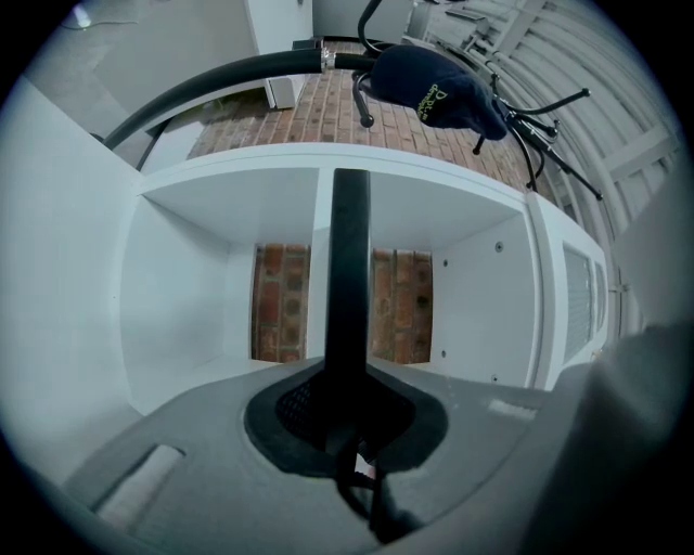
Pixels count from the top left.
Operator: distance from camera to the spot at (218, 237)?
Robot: about 11.2 in
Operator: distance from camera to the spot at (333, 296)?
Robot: about 3.3 in
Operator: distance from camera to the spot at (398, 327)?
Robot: about 16.2 in
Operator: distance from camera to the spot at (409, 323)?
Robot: about 16.3 in
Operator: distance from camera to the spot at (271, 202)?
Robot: about 6.6 in
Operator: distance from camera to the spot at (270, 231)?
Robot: about 10.4 in
